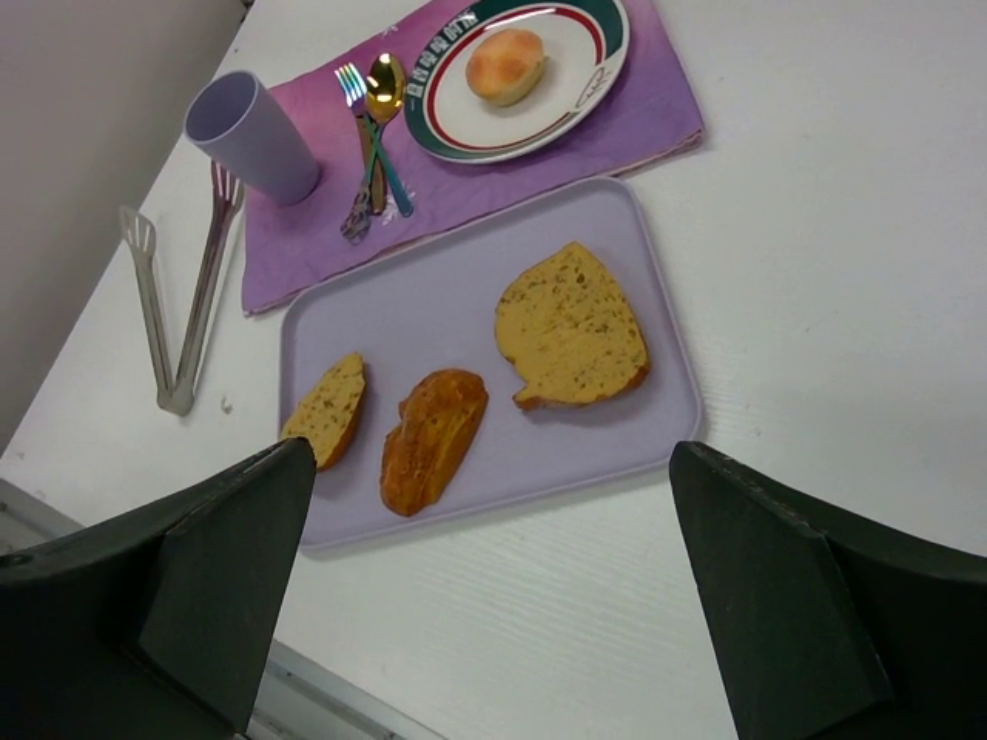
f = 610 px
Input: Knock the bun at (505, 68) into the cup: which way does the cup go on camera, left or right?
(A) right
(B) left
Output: (B) left
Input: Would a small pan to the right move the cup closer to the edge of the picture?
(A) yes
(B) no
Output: (A) yes
